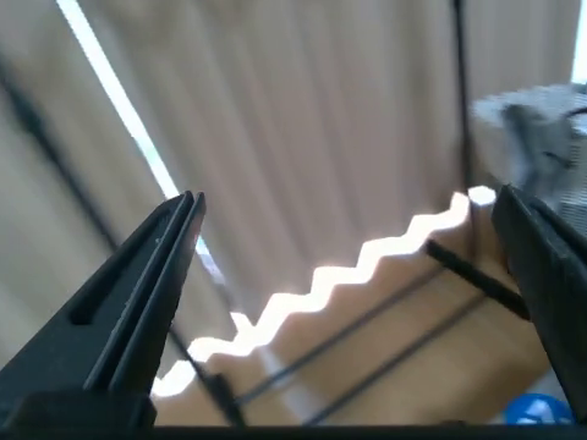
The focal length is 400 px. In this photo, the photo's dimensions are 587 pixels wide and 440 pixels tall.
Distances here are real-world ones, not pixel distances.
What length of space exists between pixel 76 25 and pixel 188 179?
36.5 centimetres

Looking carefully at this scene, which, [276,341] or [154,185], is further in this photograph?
[276,341]

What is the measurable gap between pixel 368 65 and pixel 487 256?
0.67 metres

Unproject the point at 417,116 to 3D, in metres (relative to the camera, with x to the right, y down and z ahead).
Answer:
(0.363, -0.302, 1.149)

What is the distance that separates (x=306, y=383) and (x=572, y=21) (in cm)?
142.3

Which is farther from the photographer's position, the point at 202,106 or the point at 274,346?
the point at 274,346

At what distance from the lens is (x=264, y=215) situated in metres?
1.08

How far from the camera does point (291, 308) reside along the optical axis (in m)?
1.26

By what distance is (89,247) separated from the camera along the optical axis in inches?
36.52

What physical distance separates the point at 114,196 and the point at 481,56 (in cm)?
107.4

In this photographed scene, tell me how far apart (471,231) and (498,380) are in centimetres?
51.5

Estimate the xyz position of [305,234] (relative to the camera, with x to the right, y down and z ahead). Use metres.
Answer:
(0.036, 0.042, 1.183)

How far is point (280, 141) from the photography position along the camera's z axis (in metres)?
1.02

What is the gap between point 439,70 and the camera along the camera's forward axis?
3.623ft

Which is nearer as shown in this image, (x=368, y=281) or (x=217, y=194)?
(x=217, y=194)

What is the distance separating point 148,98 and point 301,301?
2.417 feet

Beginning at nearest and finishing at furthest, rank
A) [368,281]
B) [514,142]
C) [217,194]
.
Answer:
1. [514,142]
2. [217,194]
3. [368,281]

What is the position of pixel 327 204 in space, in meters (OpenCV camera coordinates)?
(0.098, -0.044, 1.154)

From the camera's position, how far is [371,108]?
107.2cm

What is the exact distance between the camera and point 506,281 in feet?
3.60

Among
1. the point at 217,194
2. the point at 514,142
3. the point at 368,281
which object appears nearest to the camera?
the point at 514,142

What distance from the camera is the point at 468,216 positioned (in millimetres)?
1304

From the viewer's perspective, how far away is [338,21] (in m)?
0.94
